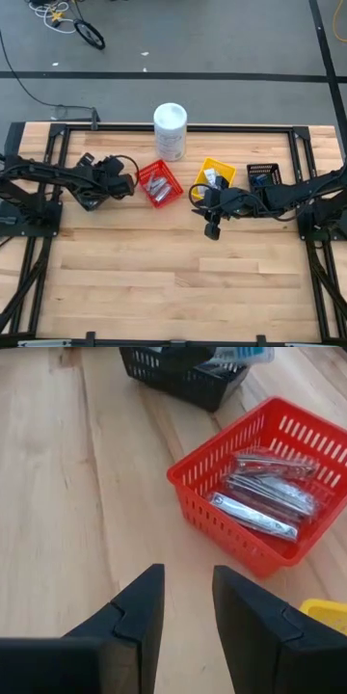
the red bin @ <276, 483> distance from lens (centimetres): 29
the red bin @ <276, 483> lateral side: right
